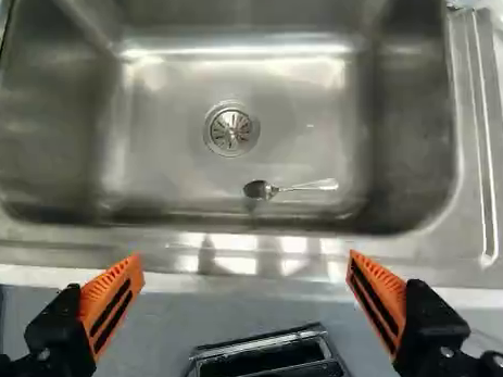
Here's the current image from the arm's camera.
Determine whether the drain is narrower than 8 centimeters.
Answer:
No
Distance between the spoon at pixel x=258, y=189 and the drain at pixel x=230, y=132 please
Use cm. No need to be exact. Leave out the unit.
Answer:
12
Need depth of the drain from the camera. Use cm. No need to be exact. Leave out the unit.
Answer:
49
